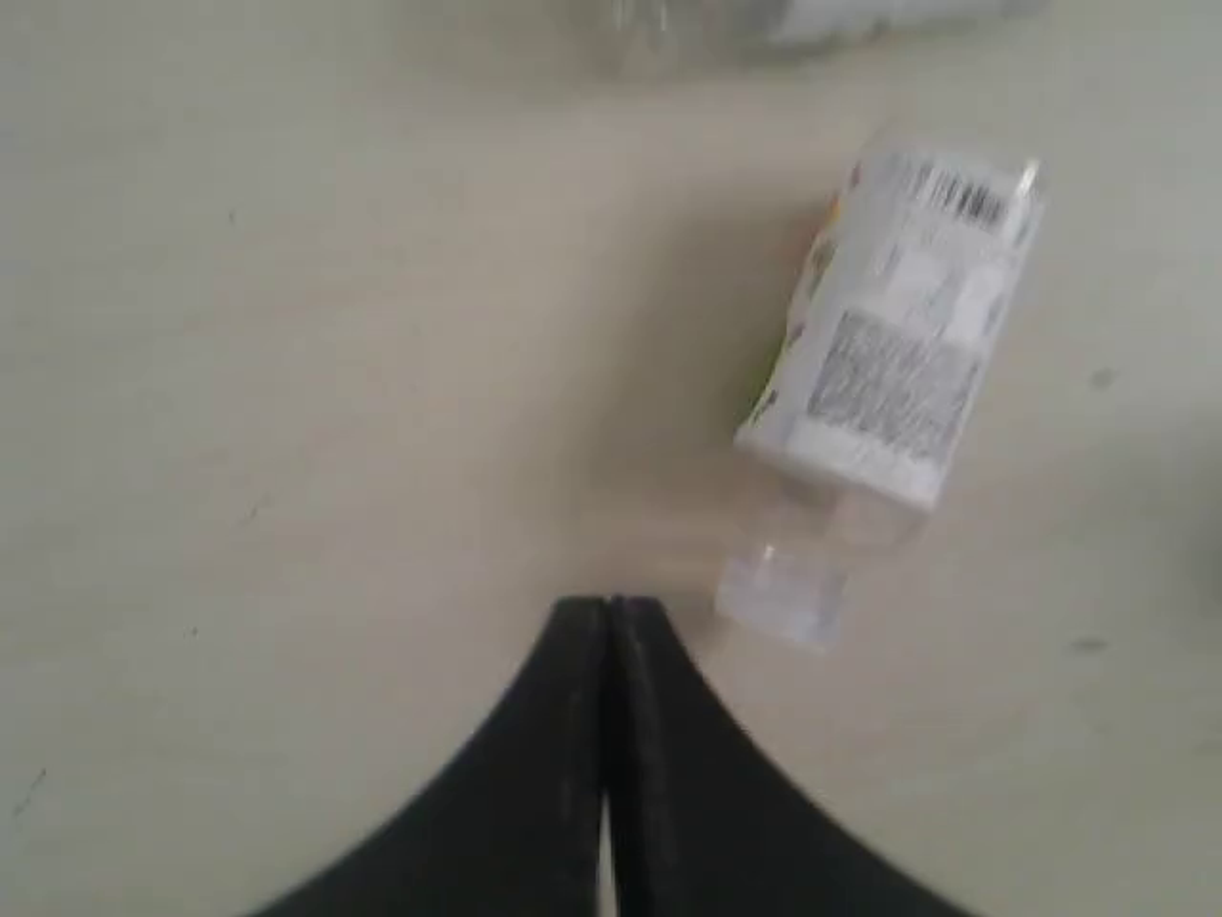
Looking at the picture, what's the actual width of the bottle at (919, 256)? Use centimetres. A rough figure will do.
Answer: Best guess: 6 centimetres.
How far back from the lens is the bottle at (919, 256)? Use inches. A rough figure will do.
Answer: That's 11 inches.
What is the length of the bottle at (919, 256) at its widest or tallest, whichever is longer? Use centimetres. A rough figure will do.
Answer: Around 17 centimetres, longest side.
